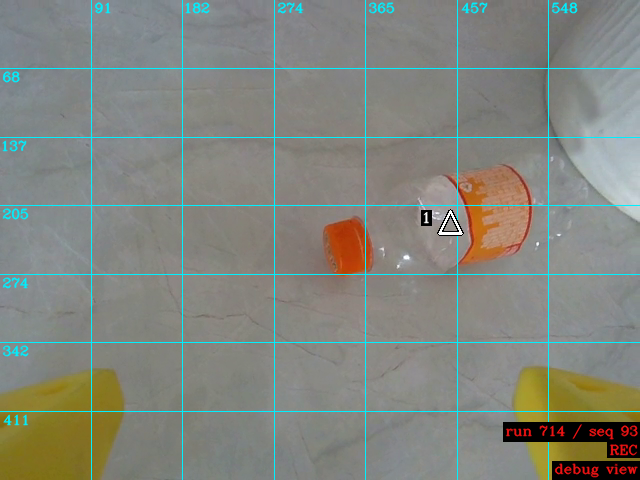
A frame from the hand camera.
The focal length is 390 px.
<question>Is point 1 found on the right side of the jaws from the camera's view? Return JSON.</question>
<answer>{"result": true}</answer>
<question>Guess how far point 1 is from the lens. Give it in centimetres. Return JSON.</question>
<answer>{"result_cm": 21.0}</answer>
